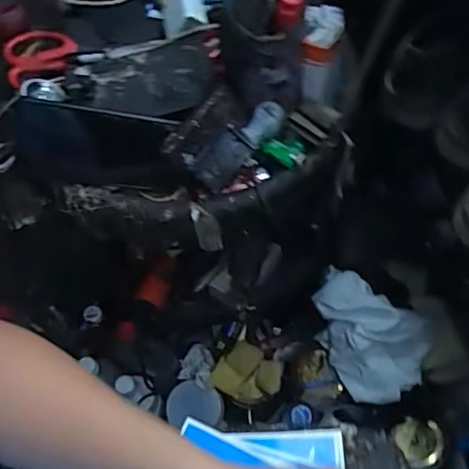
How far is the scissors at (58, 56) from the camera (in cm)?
64.7
